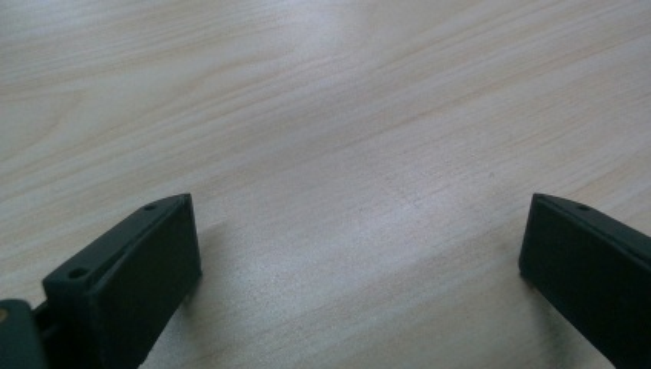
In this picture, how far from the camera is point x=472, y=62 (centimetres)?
13.8
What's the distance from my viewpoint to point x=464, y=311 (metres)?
0.095
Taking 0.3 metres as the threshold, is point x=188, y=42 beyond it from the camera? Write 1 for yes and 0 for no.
0
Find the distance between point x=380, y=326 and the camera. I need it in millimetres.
93
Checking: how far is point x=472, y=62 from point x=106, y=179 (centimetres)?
14.7
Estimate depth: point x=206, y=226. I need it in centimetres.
10.6
